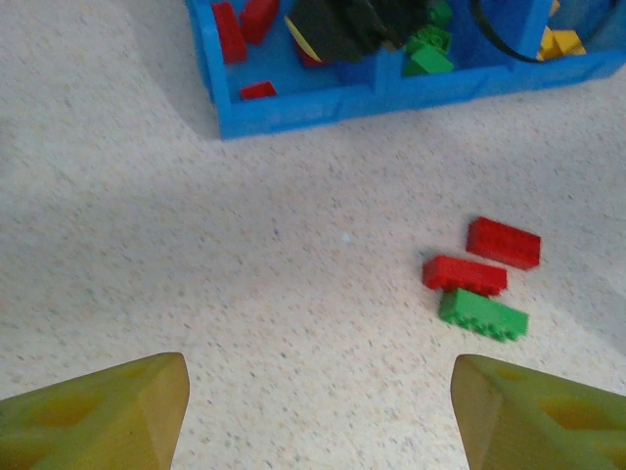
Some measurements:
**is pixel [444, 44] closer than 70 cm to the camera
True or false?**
true

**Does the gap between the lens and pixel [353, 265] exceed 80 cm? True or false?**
false

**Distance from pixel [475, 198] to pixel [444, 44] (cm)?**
18.8 cm

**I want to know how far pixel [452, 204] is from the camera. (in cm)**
37.9 cm

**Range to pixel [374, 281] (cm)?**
33.8 cm

